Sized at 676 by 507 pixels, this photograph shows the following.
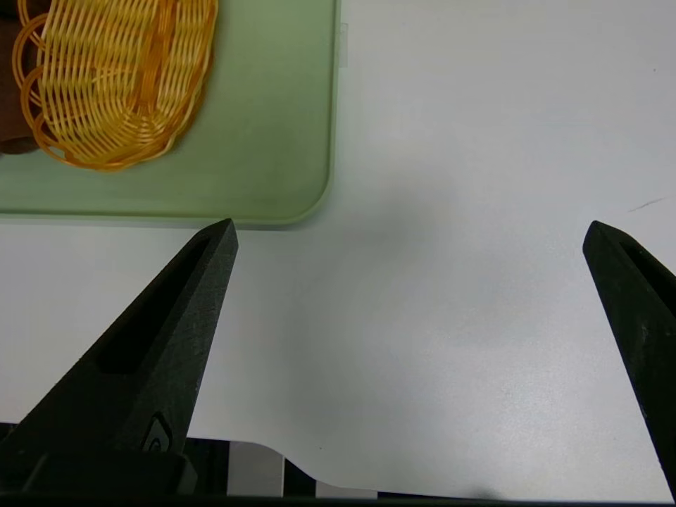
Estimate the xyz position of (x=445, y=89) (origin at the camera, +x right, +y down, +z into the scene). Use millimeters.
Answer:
(71, -108, 297)

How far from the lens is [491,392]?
0.281m

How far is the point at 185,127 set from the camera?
0.321m

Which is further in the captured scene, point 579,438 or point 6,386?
point 6,386

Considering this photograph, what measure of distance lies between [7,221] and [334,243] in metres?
0.239

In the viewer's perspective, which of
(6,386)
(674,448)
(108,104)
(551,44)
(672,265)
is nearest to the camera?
(674,448)

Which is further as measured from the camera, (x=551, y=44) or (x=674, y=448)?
(x=551, y=44)

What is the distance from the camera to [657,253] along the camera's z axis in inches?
10.58

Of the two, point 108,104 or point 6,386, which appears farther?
point 6,386

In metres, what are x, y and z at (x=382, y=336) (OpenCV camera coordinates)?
(0.029, 0.054, 0.294)

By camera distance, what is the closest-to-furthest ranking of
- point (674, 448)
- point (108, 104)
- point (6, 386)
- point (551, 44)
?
point (674, 448), point (551, 44), point (108, 104), point (6, 386)

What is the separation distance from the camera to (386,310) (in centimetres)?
29.5

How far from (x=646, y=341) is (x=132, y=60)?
33.7cm

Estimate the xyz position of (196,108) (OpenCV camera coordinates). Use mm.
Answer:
(-95, -98, 318)

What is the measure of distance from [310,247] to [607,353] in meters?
0.199

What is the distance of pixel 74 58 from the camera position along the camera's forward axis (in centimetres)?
30.3

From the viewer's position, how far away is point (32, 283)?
13.30 inches

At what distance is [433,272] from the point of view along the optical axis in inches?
11.47

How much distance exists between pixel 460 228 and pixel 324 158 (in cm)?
10.1

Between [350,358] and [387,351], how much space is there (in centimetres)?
2.5

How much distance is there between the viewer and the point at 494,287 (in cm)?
28.4

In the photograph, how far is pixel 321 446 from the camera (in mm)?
297

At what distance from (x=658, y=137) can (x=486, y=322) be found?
0.159m
